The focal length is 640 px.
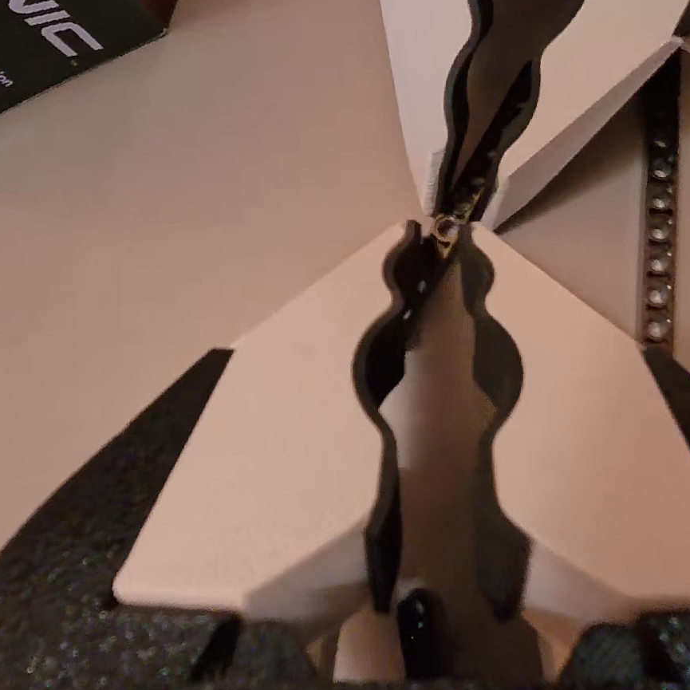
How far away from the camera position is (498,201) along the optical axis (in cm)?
14.6

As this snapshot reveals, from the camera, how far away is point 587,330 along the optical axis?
3.75 inches

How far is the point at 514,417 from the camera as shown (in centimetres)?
8.3

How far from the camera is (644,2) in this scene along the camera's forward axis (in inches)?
4.24

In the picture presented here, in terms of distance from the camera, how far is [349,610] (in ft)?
0.253
